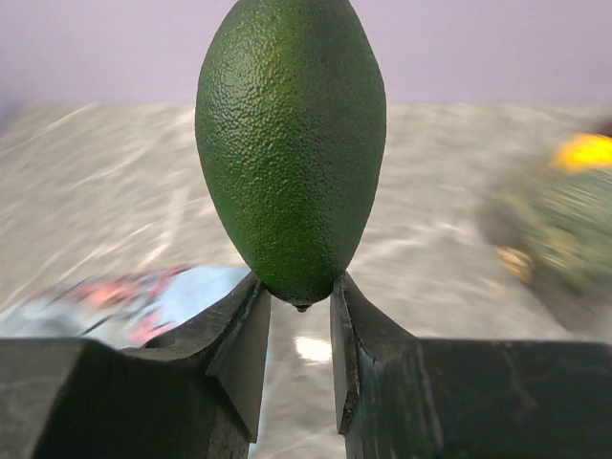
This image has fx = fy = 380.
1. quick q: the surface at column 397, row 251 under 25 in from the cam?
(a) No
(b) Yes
(b) Yes
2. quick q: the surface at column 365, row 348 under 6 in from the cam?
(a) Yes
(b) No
(a) Yes
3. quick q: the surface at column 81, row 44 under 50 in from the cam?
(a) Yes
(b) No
(a) Yes
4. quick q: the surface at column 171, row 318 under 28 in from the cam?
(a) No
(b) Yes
(b) Yes
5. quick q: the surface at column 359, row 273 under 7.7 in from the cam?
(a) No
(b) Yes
(a) No
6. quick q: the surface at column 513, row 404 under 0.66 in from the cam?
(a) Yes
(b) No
(b) No
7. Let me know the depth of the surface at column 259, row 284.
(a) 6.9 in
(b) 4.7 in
(b) 4.7 in
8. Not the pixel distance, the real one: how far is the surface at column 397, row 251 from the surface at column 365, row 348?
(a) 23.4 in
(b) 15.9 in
(b) 15.9 in
